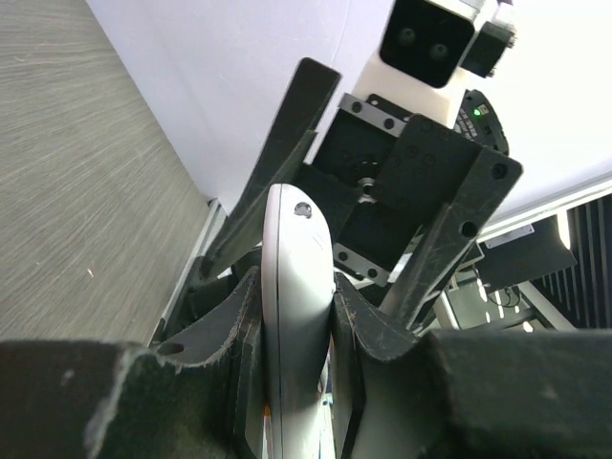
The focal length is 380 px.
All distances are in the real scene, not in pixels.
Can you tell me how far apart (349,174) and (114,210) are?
0.316 metres

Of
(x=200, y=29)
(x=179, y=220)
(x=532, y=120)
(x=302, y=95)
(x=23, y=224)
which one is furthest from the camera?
(x=532, y=120)

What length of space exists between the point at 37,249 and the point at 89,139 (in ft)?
0.580

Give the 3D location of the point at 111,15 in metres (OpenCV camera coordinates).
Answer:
(-0.308, -0.340, 0.585)

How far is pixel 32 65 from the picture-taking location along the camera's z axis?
15.09 inches

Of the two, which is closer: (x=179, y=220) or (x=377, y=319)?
(x=377, y=319)

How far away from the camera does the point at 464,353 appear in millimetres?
33

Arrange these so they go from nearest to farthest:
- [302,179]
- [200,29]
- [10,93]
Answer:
[302,179]
[10,93]
[200,29]

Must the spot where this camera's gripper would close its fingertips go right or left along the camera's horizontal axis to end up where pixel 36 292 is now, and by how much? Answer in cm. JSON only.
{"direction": "left", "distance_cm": 20.5}

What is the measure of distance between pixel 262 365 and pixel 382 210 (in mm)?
132

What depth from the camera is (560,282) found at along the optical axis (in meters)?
2.509

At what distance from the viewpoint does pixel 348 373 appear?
0.074 meters

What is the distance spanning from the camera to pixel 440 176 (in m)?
0.197

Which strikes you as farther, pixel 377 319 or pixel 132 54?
pixel 132 54

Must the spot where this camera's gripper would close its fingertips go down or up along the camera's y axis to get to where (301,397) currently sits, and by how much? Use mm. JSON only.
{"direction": "down", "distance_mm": 28}

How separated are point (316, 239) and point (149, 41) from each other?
649 millimetres

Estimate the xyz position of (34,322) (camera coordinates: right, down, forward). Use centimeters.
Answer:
(-20.1, 6.7, 27.4)

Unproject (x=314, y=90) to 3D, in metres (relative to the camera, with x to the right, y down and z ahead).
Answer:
(0.004, -0.072, 0.191)

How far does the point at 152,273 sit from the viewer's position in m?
0.447

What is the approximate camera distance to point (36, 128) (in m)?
0.354

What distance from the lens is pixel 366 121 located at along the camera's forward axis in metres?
0.207

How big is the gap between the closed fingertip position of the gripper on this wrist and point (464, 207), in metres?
0.088

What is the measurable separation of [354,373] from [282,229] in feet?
0.141

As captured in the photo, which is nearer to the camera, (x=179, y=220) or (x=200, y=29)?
(x=179, y=220)

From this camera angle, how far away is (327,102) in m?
0.195

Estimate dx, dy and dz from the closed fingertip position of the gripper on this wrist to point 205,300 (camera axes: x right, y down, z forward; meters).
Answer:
(-0.124, 0.068, 0.320)

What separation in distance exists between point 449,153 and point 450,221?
0.133ft
